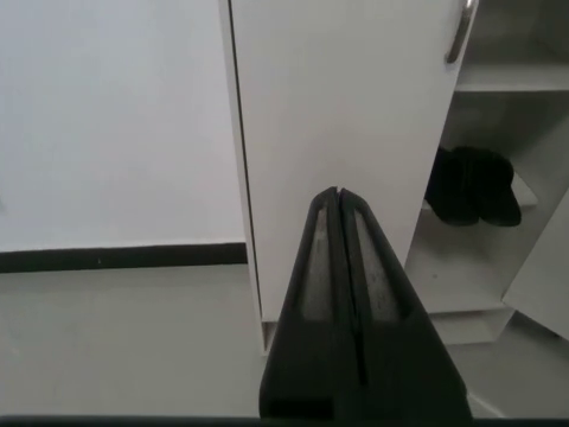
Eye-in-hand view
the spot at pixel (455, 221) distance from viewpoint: 55.6cm.
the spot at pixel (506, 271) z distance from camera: 68.7cm.
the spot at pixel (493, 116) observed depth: 69.8cm.
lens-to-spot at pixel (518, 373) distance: 73.0cm.
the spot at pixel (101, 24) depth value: 59.1cm.
